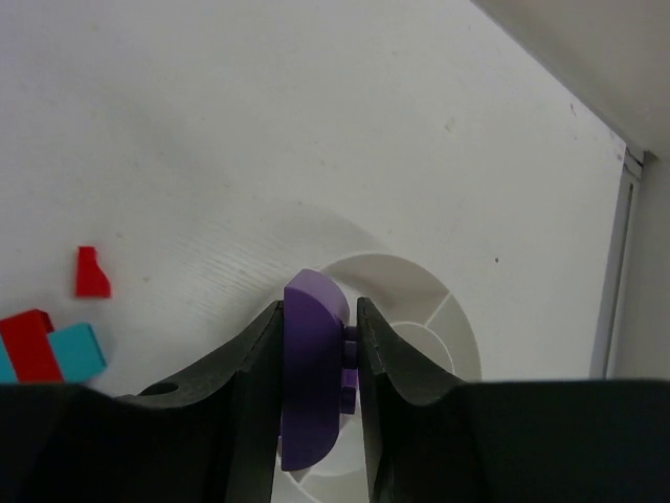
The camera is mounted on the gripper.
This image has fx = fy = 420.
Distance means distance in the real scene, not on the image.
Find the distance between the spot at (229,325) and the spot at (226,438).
9.6 inches.
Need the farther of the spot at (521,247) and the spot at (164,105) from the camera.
The spot at (521,247).
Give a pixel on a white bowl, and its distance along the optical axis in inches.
(415,270), 10.5 inches
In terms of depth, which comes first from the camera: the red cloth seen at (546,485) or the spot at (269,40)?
I'd need a view that shows the red cloth, and this one doesn't.
